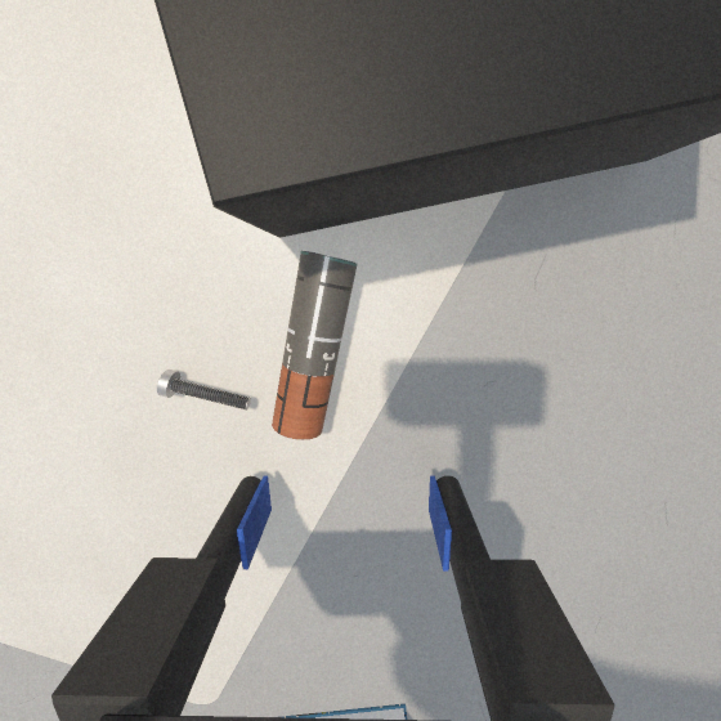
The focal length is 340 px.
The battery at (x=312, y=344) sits 5 in from the camera.
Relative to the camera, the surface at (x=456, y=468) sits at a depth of 6 in.
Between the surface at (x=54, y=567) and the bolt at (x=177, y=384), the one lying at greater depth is the surface at (x=54, y=567).
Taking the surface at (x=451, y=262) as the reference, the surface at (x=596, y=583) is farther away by 2 in.
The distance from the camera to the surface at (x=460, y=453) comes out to 6 in.
